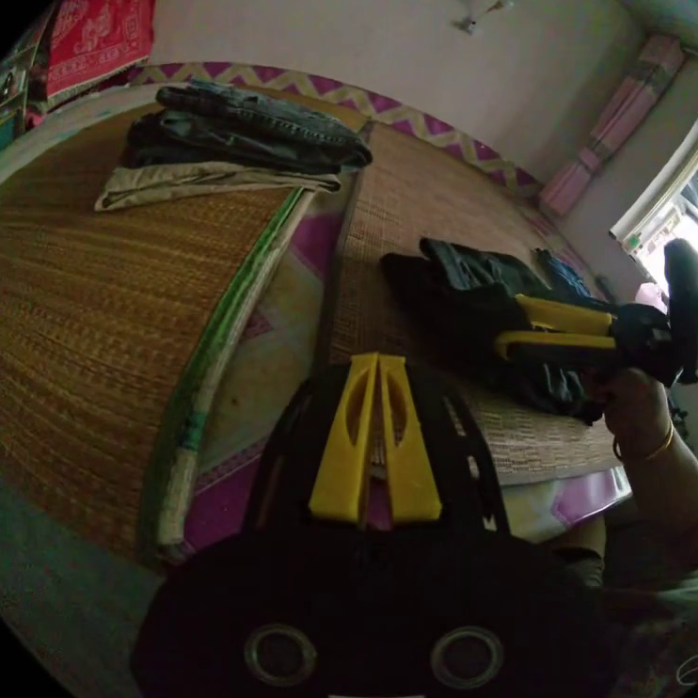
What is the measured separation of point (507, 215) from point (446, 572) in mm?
1403

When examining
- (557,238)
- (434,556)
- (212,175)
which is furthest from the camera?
(557,238)

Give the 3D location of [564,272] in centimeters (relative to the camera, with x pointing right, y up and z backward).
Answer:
(77.6, 28.9, -74.1)

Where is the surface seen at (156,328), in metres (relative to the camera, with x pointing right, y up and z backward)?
(-0.196, 0.021, -0.233)

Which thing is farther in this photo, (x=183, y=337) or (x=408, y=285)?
(x=408, y=285)

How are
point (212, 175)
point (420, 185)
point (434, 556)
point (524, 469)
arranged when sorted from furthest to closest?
point (420, 185) > point (212, 175) > point (524, 469) > point (434, 556)

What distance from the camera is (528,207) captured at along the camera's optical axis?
152.7 cm

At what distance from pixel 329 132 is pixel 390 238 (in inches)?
9.38

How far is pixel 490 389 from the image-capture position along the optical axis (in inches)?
13.62

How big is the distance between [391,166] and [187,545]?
1.064m

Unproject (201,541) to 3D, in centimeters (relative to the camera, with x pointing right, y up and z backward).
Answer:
(-12.8, -15.7, -17.0)

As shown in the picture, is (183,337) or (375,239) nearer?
(183,337)

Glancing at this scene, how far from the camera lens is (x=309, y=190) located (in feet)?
1.596

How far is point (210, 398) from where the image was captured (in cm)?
22.2

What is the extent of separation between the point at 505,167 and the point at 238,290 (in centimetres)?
240.0

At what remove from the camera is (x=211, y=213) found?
35.4 centimetres

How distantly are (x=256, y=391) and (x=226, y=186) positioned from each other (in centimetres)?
36.0

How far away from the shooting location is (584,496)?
0.960 ft

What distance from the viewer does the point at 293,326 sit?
0.319 metres

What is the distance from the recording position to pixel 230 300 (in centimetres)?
27.9

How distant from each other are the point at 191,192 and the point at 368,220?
1.083 feet

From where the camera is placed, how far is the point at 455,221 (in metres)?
0.680
